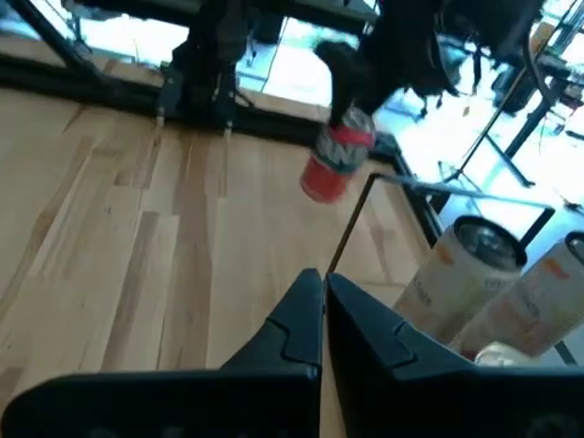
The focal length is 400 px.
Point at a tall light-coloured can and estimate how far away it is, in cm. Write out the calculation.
Pixel: (472, 268)
Endpoints: (432, 254), (487, 302)
Apparent size = √((487 - 432)² + (302 - 254)²) = 73 px
Real size ≈ 4.8 cm
Distance = focal length × real size / apparent size = 400 × 4.8 / 73 = 26.3 cm
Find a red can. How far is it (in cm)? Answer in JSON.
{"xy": [344, 141], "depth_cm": 47.4}
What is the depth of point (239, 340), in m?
0.392
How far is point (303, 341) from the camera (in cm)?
6.6
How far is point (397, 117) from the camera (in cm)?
321.7
